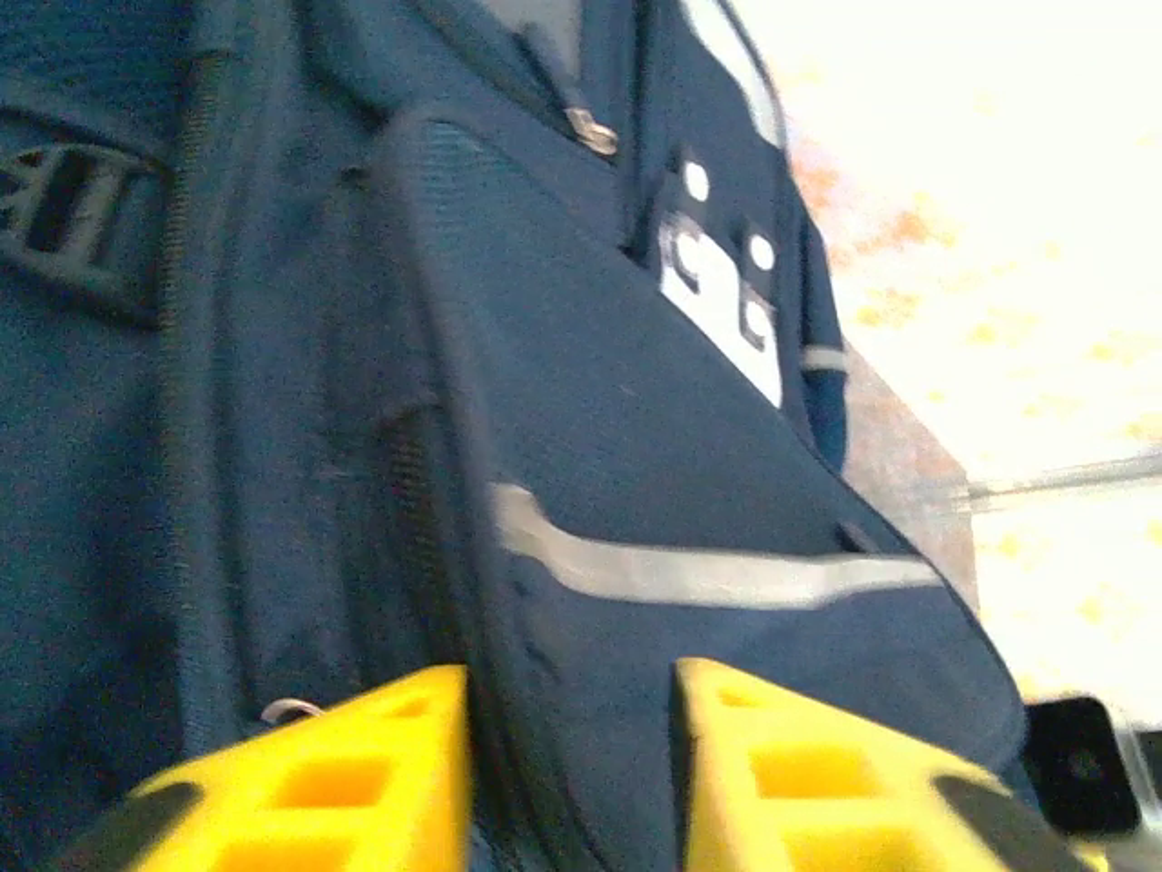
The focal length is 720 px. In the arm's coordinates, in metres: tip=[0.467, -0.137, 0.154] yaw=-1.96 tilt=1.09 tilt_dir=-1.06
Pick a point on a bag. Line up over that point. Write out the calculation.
Bag: at (462, 376)
Going straight down, the gripper lands at: (296, 693)
Gap right in the picture ≈ -0.020 m (measured parallel to the ground, though from here the point appears right of the landing spot)
Gap up in the picture ≈ 0.040 m
Picture right, in the arm's axes = (cos(yaw), sin(yaw)) = (cos(-1.96), sin(-1.96)) = (-0.379, -0.925)
Picture up, in the arm's axes = (-sin(yaw), cos(yaw)) = (0.925, -0.379)
Move = gap right × picture right + gap up × picture up = -0.020 × (-0.379, -0.925) + 0.040 × (0.925, -0.379) = (0.045, 0.003) m
Goal = tip + move = (0.467, -0.137) + (0.045, 0.003) = (0.512, -0.134) m
Distance to move = √(0.045² + 0.003²) = 0.045 m
Lined up before moving (within 0.02 m)? 0.045 ≥ 0.02, so no
